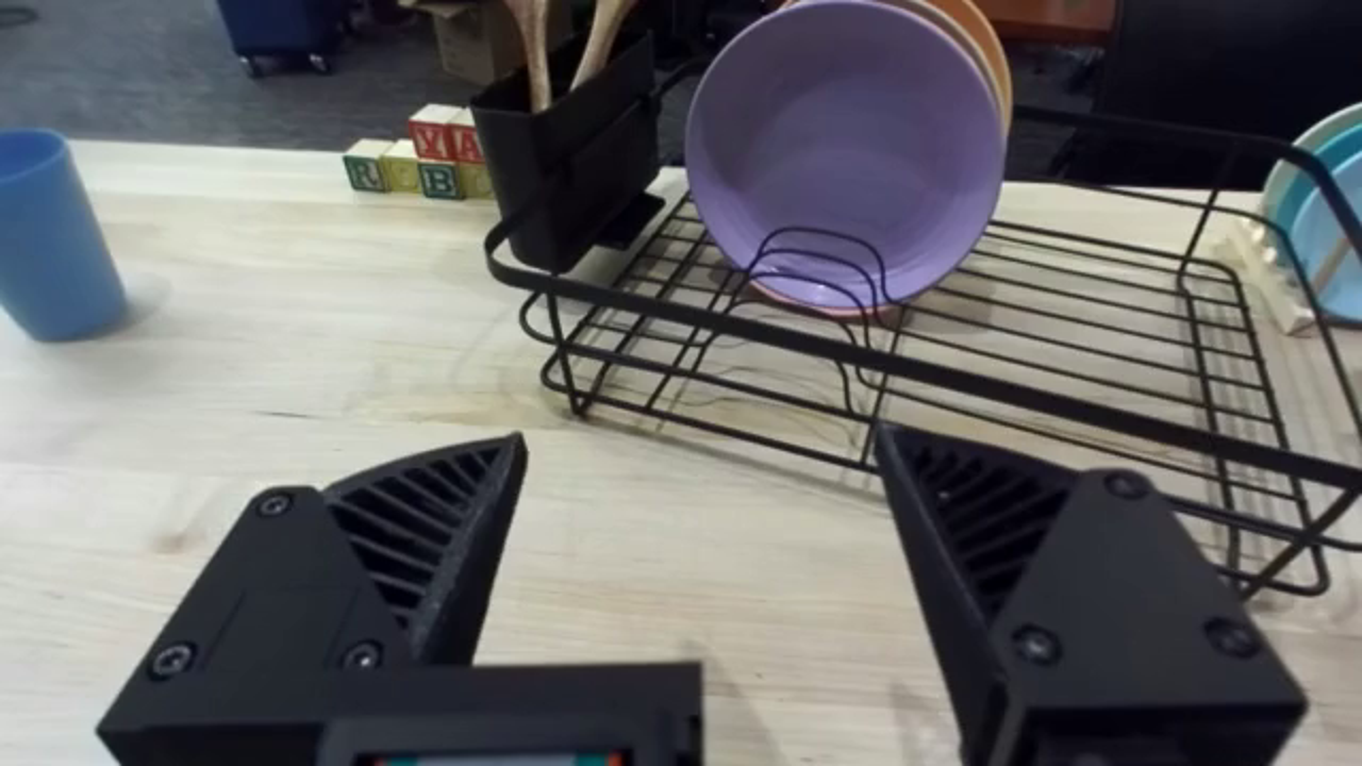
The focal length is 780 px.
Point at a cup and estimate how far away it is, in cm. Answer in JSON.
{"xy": [54, 235], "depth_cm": 42.3}
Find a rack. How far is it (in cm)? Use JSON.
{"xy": [897, 362], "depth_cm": 30.7}
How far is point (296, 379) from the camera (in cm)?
43.6
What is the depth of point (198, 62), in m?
3.210
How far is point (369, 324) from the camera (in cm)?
47.8
